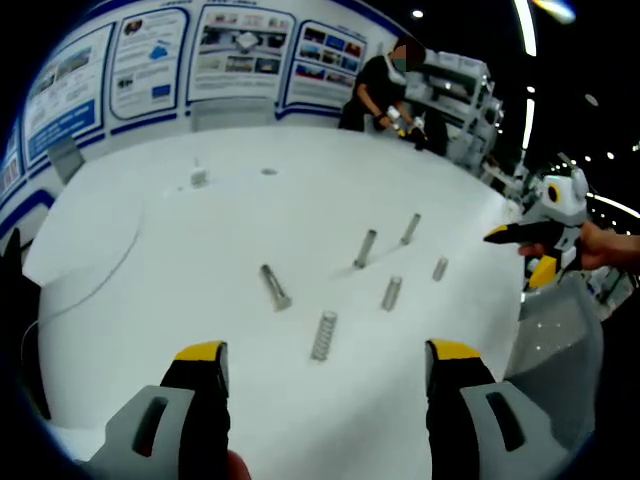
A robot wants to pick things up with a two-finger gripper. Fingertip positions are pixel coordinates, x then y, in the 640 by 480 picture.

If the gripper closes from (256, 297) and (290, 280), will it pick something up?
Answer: Yes

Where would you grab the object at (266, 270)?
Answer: [[258, 289], [286, 279]]

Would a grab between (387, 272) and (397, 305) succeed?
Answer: No

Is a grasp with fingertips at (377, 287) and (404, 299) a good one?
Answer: Yes

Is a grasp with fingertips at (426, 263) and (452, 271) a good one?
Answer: Yes

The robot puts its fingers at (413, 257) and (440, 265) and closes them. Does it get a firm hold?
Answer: No

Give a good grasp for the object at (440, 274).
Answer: [[430, 263], [448, 276]]

